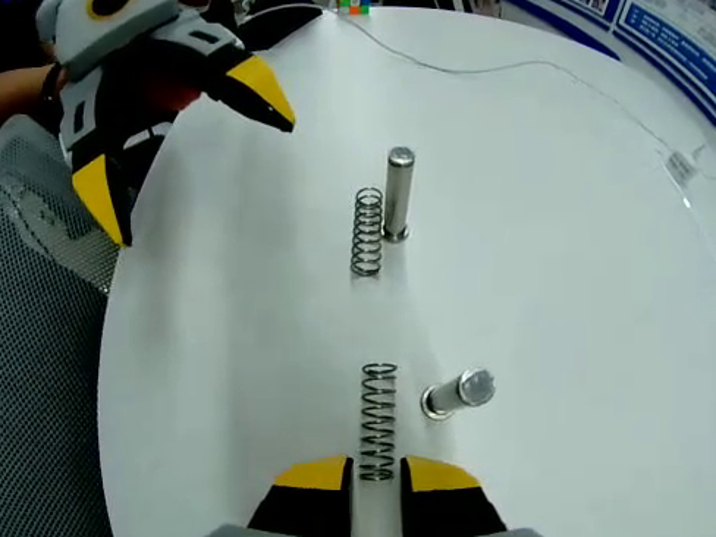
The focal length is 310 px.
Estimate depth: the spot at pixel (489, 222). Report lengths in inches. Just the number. 6.9
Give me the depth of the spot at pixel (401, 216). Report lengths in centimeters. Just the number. 15.2
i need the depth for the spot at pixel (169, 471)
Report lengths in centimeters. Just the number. 11.2
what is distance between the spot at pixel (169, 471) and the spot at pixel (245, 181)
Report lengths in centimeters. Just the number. 18.6
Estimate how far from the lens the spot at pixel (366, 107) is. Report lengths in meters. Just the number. 0.239
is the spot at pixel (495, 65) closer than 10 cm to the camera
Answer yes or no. no
